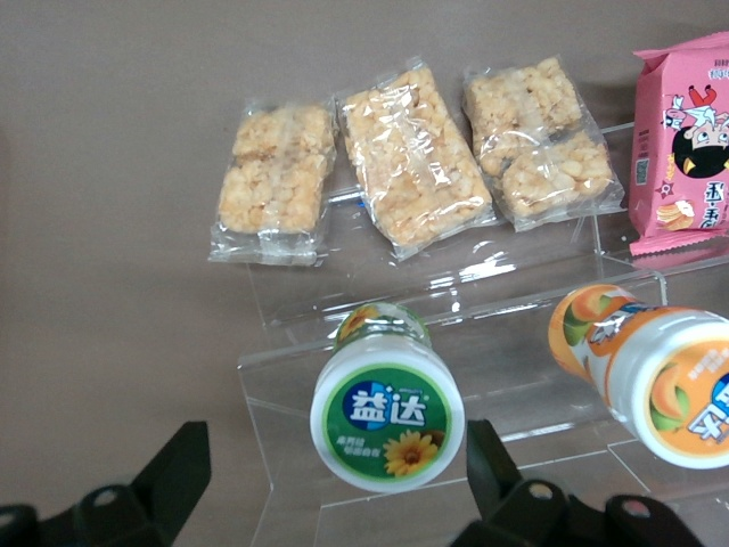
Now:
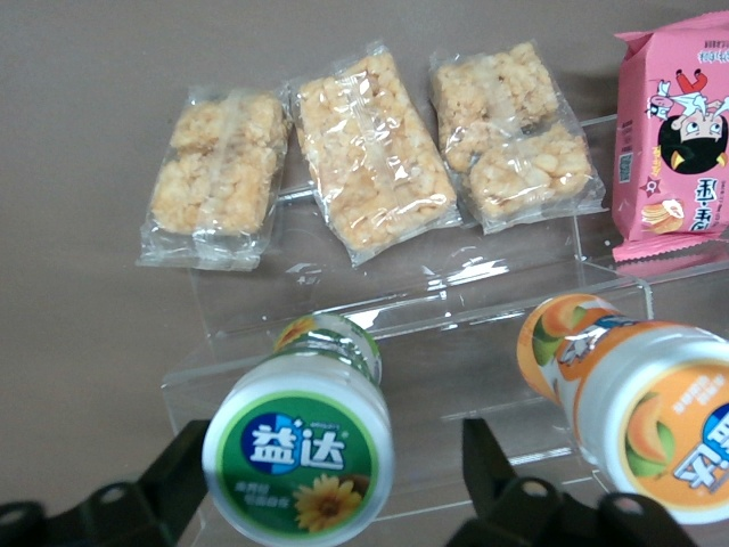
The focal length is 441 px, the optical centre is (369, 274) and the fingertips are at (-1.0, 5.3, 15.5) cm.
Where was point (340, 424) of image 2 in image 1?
[422, 390]
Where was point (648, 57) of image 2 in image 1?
[664, 74]
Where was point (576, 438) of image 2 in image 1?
[606, 403]
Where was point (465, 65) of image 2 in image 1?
[496, 78]
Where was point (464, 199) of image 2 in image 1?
[496, 201]
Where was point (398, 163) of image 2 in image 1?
[438, 169]
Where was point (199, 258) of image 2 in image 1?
[262, 254]
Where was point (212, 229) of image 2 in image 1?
[276, 229]
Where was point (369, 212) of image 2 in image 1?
[413, 213]
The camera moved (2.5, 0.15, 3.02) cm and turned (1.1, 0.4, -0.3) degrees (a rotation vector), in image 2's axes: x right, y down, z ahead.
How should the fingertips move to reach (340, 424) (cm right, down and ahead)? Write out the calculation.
Match in image 1: (422, 390)
Lens distortion: small
Without the rotation = (422, 390) rotated by (-1.1, -0.4, 0.3) degrees = (419, 399)
Parallax in x = 419 - 340 = 79 px
Pixels from centre = 419 - 369 = 50 px
Depth = (focal length * move right - pixels from centre * move ahead) / parallax = (441 * 2.5 - 50 * 3.02) / 79 = (1102.5 - 151) / 79 = 951.5 / 79 = 12.0 cm
Right of the camera = (x - centre x) * depth / focal length = (340 - 369) * 12.0 / 441 = -0.8 cm
Down from the camera = (y - centre y) * depth / focal length = (424 - 274) * 12.0 / 441 = 4.1 cm
From the fingertips = (right, down, depth) - fingertips = (-0.8, 4.1, 12.0) - (-1.0, 5.3, 15.5) = (0.2, -1.2, -3.5) cm
Between the fingers? maybe
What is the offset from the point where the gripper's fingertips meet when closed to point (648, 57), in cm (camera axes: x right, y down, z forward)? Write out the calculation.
Match in image 1: (664, 74)
Lens distortion: small
Without the rotation = (664, 74) rotated by (-1.1, -0.4, 0.3) degrees = (658, 87)
Parallax in y = 87 - 57 = 30 px
Pixels from centre = 87 - 274 = -187 px
Depth = (focal length * move down - pixels from centre * move ahead) / parallax = (441 * 0.15 - (-187) * 3.02) / 30 = (66.15 - (-564.74)) / 30 = 630.89 / 30 = 21.0 cm
Right of the camera ≈ 13.5 cm
Down from the camera ≈ -10.5 cm
From the fingertips = (right, down, depth) - fingertips = (13.5, -10.5, 21.0) - (-1.0, 5.3, 15.5) = (14.5, -15.8, 5.5) cm
Between the fingers? no
